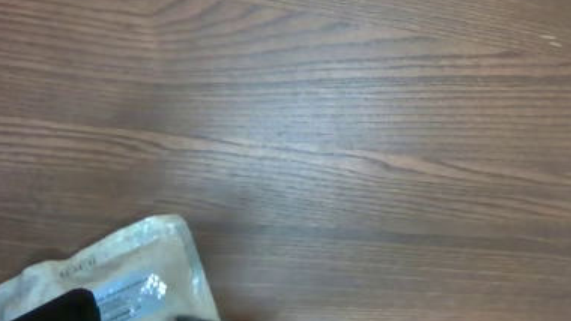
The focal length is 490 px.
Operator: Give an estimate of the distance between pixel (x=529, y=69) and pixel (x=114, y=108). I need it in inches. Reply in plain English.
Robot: Between pixel (x=529, y=69) and pixel (x=114, y=108), the distance is 15.9 inches.
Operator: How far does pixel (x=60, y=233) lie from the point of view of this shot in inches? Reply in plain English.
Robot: Looking through the camera, pixel (x=60, y=233) is about 16.2 inches away.
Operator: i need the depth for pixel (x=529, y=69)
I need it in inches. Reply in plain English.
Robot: Along the camera's viewing axis, pixel (x=529, y=69) is 19.0 inches out.
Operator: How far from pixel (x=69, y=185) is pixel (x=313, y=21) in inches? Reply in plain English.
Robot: The distance separating pixel (x=313, y=21) and pixel (x=69, y=185) is roughly 9.7 inches.
